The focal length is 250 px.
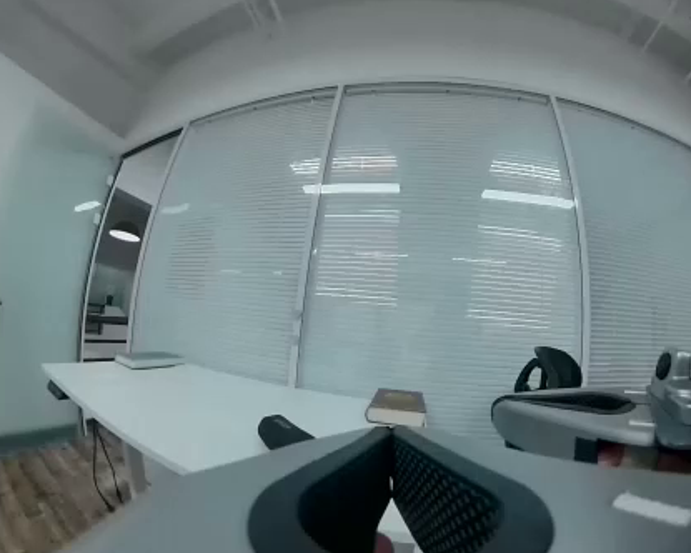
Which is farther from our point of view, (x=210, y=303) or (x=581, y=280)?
(x=210, y=303)

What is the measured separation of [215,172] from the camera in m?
1.353

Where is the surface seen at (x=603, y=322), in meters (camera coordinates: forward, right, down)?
(0.649, 0.983, 0.153)

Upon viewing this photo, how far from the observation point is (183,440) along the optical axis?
0.397 meters

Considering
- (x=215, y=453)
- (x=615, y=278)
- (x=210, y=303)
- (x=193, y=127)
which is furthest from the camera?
(x=193, y=127)

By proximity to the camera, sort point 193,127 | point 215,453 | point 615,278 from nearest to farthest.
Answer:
1. point 215,453
2. point 615,278
3. point 193,127

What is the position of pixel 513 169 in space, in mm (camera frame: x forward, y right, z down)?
(902, 701, -488)

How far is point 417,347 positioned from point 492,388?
1.041 feet

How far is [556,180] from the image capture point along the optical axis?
83.3 centimetres

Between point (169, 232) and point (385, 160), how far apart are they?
4.074 feet

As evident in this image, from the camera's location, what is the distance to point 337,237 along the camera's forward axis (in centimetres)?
103.7

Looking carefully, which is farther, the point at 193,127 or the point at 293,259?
the point at 193,127

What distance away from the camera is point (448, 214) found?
3.062ft

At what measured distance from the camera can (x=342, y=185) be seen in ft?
3.586

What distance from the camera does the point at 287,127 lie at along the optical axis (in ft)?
4.233

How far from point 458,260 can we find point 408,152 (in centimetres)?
54.5

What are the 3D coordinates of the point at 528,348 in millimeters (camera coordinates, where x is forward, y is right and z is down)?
(730, 656, 254)

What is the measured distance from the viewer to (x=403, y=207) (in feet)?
3.251

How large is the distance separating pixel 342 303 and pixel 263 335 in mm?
362

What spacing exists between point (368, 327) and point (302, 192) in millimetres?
676

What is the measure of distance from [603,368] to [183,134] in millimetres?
2657

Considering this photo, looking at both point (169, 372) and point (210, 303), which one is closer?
point (169, 372)

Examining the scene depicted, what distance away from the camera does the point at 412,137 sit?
106.6 cm
